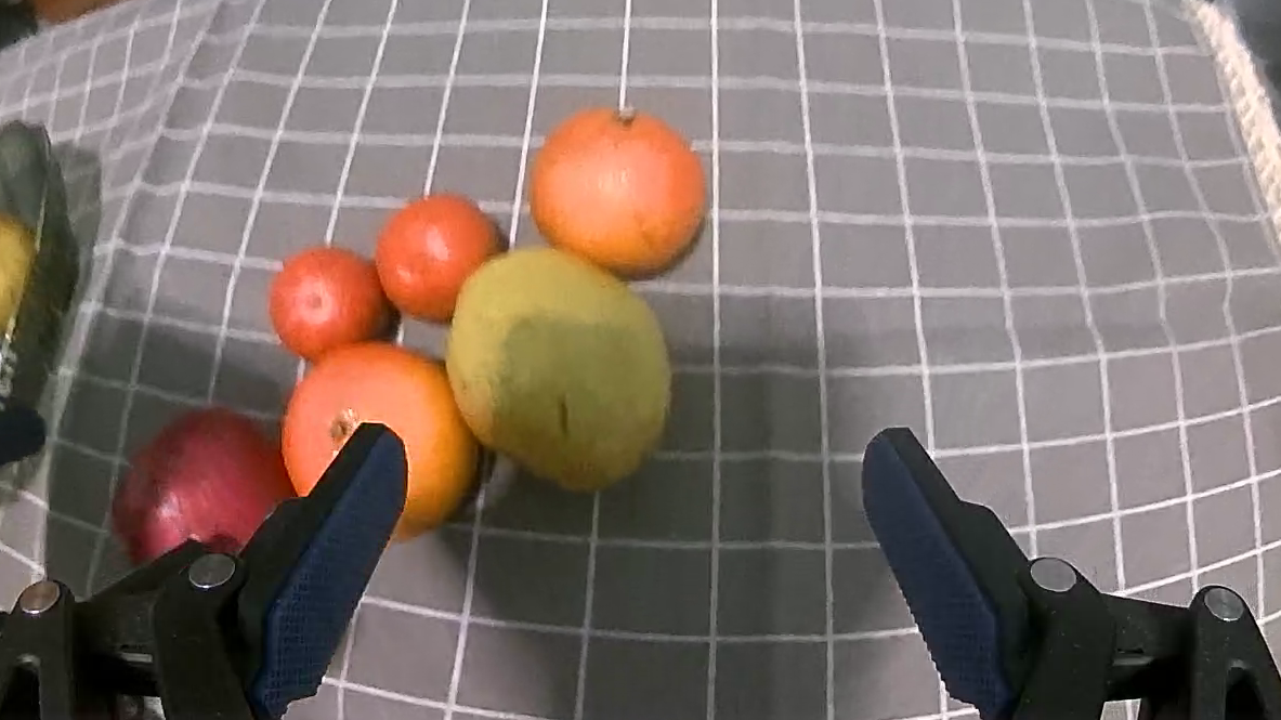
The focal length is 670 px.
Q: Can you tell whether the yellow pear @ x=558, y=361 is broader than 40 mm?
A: Yes.
